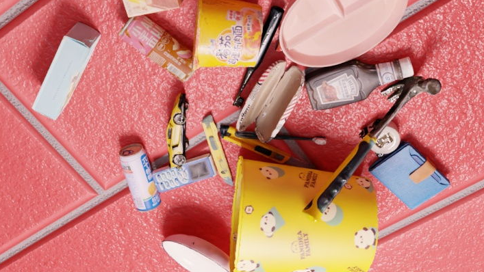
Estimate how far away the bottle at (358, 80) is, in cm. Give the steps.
Endpoints: (306, 91), (413, 71)
Real size ≈ 19.9 cm
Apparent size = √((413 - 306)² + (91 - 71)²) = 109 px
Focal length ≈ 630 px
Distance from the camera = focal length · real size / apparent size = 630 · 19.9 / 109 = 115.0 cm
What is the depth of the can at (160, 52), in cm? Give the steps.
Endpoints: (125, 24), (192, 73)
Real size ≈ 15.0 cm
Apparent size = √((192 - 125)² + (73 - 24)²) = 83 px
Distance from the camera = focal length · real size / apparent size = 630 · 15.0 / 83 = 113.9 cm
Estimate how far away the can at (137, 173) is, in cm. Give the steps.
Endpoints: (128, 144), (151, 209)
Real size ≈ 13.9 cm
Apparent size = √((151 - 128)² + (209 - 144)²) = 69 px
Distance from the camera = focal length · real size / apparent size = 630 · 13.9 / 69 = 126.9 cm
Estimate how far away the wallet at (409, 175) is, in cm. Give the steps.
Endpoints: (386, 154), (431, 197)
Real size ≈ 12.4 cm
Apparent size = √((431 - 386)² + (197 - 154)²) = 62 px
Distance from the camera = focal length · real size / apparent size = 630 · 12.4 / 62 = 126.0 cm
